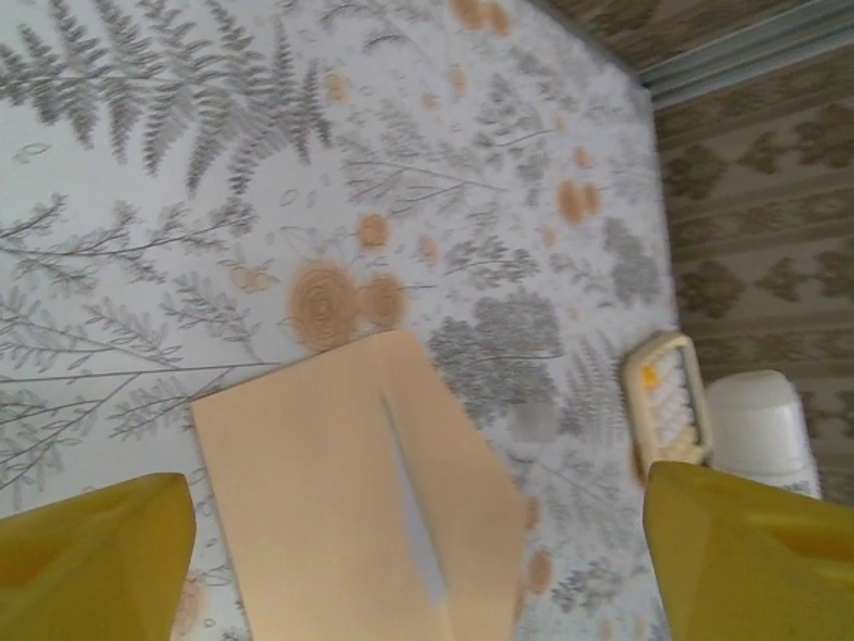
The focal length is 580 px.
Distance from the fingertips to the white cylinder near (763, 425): 0.112 metres.
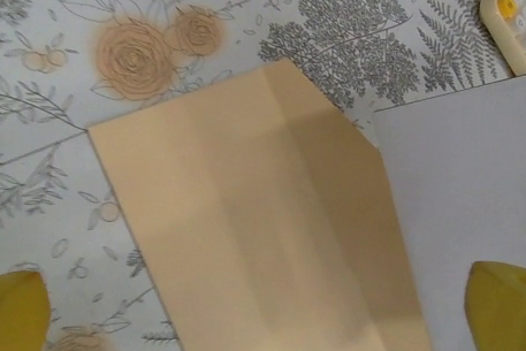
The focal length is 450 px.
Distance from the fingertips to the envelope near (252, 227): 0.149 metres.
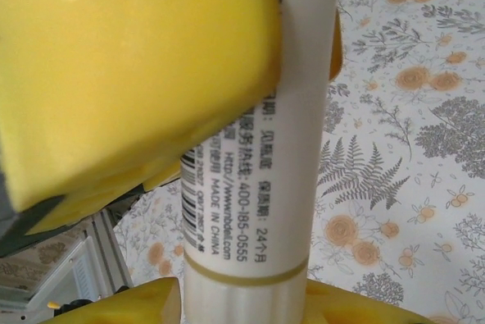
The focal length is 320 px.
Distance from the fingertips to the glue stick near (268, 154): 0.061 metres.
